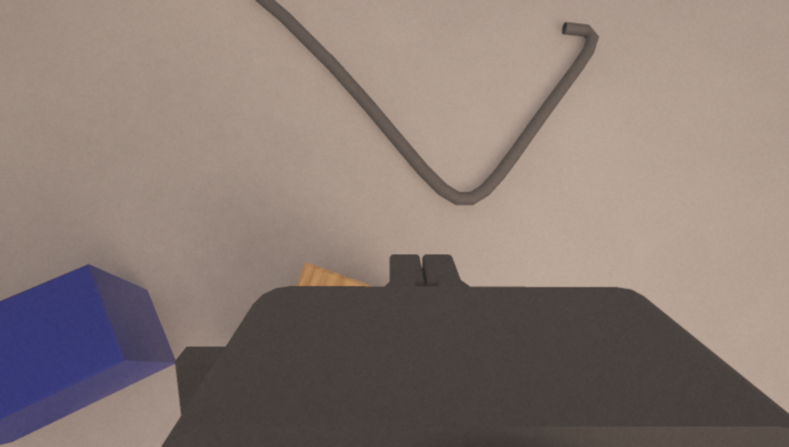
Is the closest approach of the TCP's axis to the surface at (153, 239) within 5 cm?
=> No
How far forward, along the gripper's axis, is the surface at (657, 178) from the tips of the jaws? Give it in cm. Roughly is fine.
=> That'd be 10 cm.
Is the gap between the fingertips and the box seen at (73, 346) smaller than 16 cm?
=> Yes
Looking at the gripper, is the surface at (672, 116) off to its left or its right?
=> right
Measured only along the gripper's pointing direction, how far away from the fingertips is the surface at (153, 239)? Give it in cm. Roughly is fine.
=> I'd say 6 cm.
Which direction and how far sideways to align the fingertips with the surface at (657, 178)? Give it in cm. Roughly is fine.
=> 13 cm to the right, roughly.
